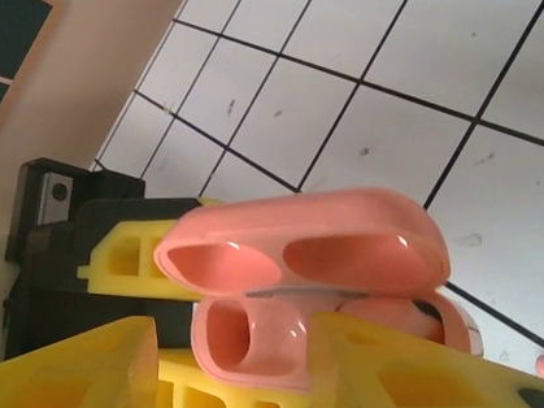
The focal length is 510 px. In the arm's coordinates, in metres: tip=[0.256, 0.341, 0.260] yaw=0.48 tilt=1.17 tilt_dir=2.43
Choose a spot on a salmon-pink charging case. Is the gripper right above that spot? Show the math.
Salmon-pink charging case: pixel (362, 252)
Spot straight below the gripper: (291, 354)
Gap right in the image ≈ 0.023 m
Gap up in the image ≈ 0.014 m
Image right, in the arm's axes = (cos(yaw), sin(yaw)) = (cos(0.48), sin(0.48)) = (0.887, 0.462)
Image up, in the arm's axes = (-sin(yaw), cos(yaw)) = (-0.462, 0.887)
Move = gap right × image right + gap up × image up = 0.023 × (0.887, 0.462) + 0.014 × (-0.462, 0.887) = (0.014, 0.023) m
New position = tip + move = (0.256, 0.341) + (0.014, 0.023) = (0.270, 0.364) m
Distance to move = √(0.014² + 0.023²) = 0.027 m
Lined up (within 0.02 m)? 0.027 ≥ 0.02, so no
